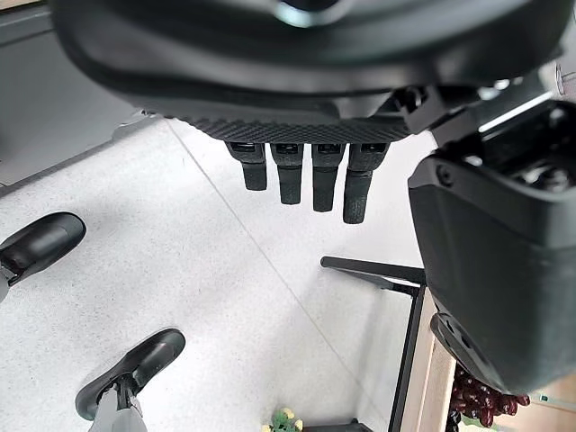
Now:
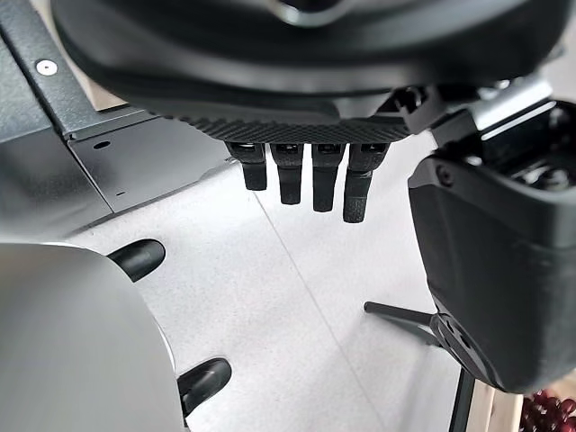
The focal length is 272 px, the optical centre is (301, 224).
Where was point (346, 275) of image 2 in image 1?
[301, 232]
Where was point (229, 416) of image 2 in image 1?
[189, 381]
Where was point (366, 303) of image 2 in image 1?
[323, 258]
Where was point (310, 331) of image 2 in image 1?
[266, 291]
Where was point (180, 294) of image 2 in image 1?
[114, 271]
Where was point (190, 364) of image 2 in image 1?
[137, 340]
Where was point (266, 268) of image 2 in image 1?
[212, 233]
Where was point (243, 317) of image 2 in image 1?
[192, 286]
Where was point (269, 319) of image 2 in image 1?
[221, 284]
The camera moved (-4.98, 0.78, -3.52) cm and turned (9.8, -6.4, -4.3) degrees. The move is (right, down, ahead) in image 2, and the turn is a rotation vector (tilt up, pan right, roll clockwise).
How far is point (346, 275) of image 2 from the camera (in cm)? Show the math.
In image 1: (301, 232)
Lens distortion: small
Corrected for the turn = (301, 232) rotated by (-9.8, 6.4, 4.3) degrees = (329, 281)
Disparity in x = 329 - 346 = -17 px
Pixels from centre = 329 - 301 = 28 px
Depth = (focal length * move right - pixels from centre * move ahead) / disparity = (272 * (-4.98) - 28 * (-3.52)) / (-17) = (-1354.56 - (-98.56)) / (-17) = -1256 / (-17) = 73.9 cm
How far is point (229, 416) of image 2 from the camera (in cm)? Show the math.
In image 1: (189, 381)
Lens distortion: small
Corrected for the turn = (189, 381) rotated by (-9.8, 6.4, 4.3) degrees = (198, 432)
Disparity in x = 198 - 229 = -31 px
Pixels from centre = 198 - 301 = -103 px
Depth = (focal length * move right - pixels from centre * move ahead) / disparity = (272 * (-4.98) - (-103) * (-3.52)) / (-31) = (-1354.56 - 362.56) / (-31) = -1717.12 / (-31) = 55.4 cm
